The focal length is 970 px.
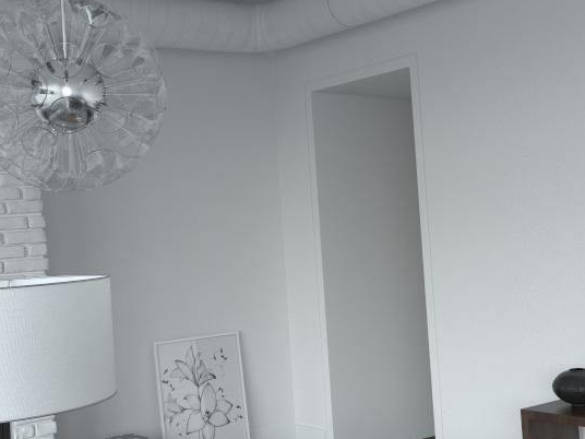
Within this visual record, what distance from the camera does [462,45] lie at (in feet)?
17.5

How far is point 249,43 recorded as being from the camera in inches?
241

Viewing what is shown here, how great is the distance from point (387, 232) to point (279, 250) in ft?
2.53

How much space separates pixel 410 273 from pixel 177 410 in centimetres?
194

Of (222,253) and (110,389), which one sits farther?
(222,253)

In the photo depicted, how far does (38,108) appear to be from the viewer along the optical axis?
2.61 m

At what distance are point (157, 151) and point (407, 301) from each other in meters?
2.08

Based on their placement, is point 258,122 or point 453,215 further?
point 258,122

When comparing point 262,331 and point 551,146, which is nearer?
point 551,146

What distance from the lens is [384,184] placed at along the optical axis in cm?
680

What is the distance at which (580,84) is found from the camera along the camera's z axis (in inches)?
187

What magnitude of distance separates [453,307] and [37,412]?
13.8 ft

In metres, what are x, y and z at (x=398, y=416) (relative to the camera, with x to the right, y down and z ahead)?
(0.74, 1.37, 6.77)

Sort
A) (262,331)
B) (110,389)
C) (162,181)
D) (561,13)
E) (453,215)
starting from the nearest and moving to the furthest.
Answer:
(110,389) < (561,13) < (453,215) < (162,181) < (262,331)

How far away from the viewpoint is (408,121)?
6970 millimetres

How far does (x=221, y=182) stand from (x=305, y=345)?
125 cm

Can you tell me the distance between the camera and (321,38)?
632 centimetres

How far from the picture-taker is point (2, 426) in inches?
193

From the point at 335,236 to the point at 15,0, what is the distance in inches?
103

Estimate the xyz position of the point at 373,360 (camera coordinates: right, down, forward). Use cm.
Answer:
(56, 97, 666)

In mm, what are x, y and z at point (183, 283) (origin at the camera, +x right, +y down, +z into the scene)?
(-701, 412, 6248)

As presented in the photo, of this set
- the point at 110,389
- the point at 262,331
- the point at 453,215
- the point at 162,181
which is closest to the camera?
the point at 110,389

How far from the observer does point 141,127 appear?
2.63 meters
